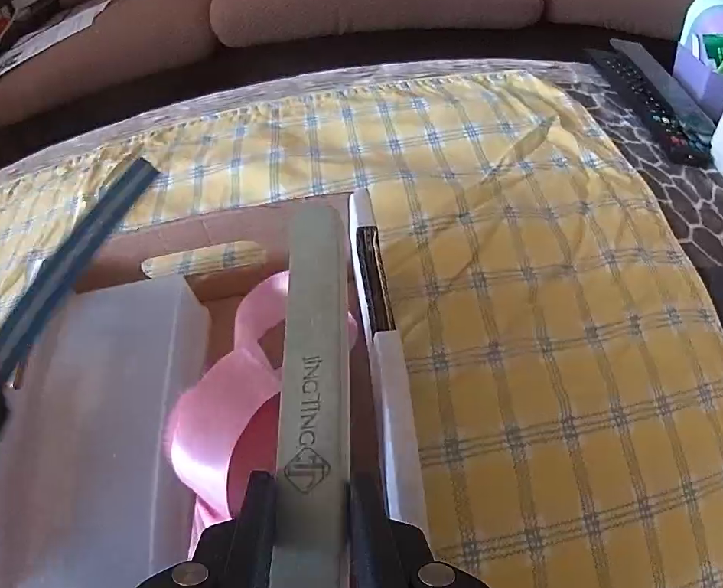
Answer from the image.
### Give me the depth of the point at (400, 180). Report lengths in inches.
12.2 inches

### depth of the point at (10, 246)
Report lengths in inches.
12.8 inches

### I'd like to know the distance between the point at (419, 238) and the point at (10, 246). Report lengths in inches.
13.3 inches

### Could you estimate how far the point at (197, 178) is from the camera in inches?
13.2 inches

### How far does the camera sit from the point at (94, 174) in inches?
13.9 inches

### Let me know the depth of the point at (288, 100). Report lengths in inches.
15.6 inches

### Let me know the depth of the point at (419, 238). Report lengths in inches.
10.9 inches

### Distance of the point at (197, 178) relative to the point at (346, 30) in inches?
24.5 inches

